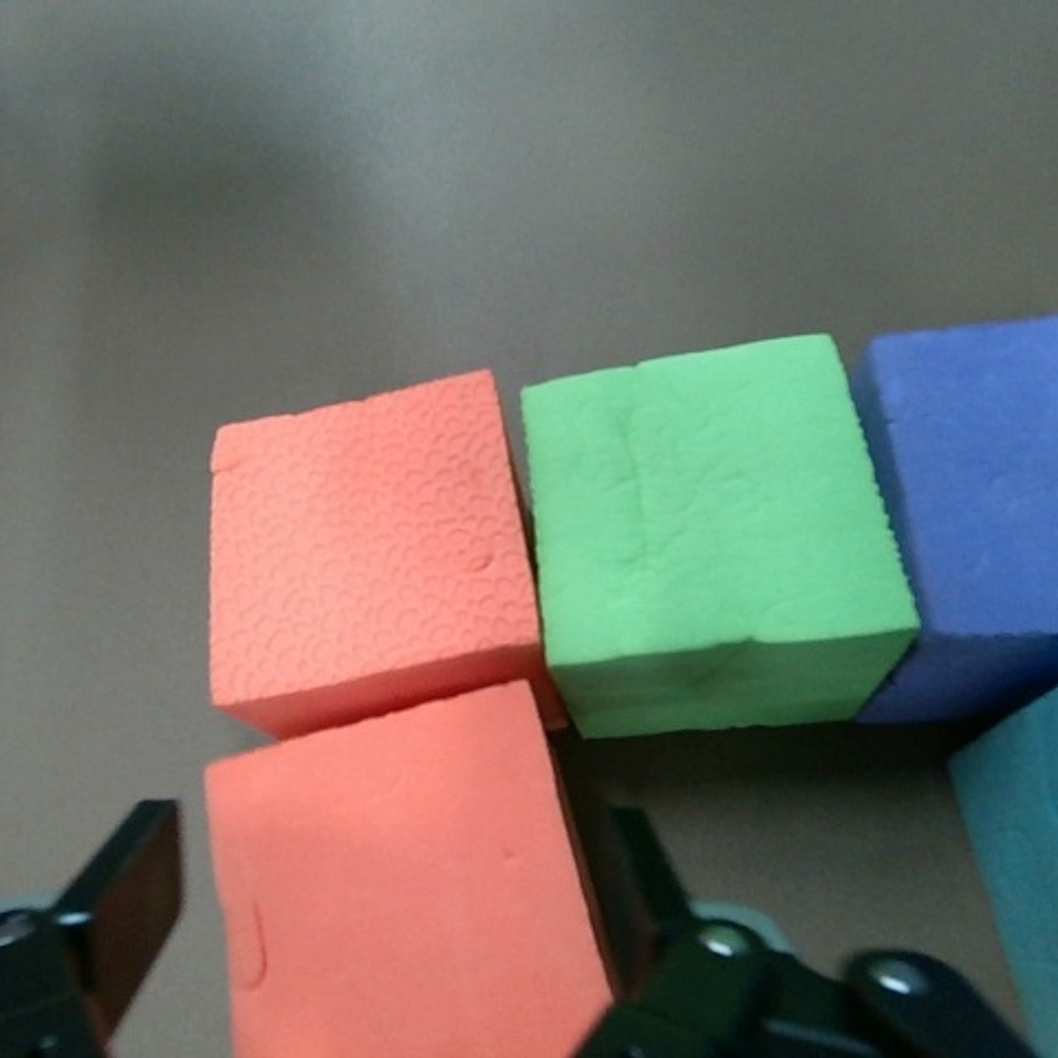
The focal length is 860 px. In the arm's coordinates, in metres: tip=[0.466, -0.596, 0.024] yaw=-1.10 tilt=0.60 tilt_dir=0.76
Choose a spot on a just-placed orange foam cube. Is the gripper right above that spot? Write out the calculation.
Just-placed orange foam cube: pixel (395, 902)
Spot straight below the gripper: (391, 861)
Offset right in the picture ≈ 0.009 m
Offset up in the picture ≈ -0.010 m
Picture right, in the arm's axes = (cos(yaw), sin(yaw)) = (cos(-1.10), sin(-1.10)) = (0.454, -0.891)
Picture up, in the arm's axes = (-sin(yaw), cos(yaw)) = (0.891, 0.454)
Move = offset right · picture right + offset up · picture up = 0.009 · (0.454, -0.891) + (-0.010) · (0.891, 0.454) = (-0.005, -0.013) m
Goal = tip + move = (0.466, -0.596) + (-0.005, -0.013) = (0.461, -0.609) m
Length of the move = √((-0.005)² + (-0.013)²) = 0.014 m
Lined up (within 0.02 m)? 0.014 < 0.02, so yes
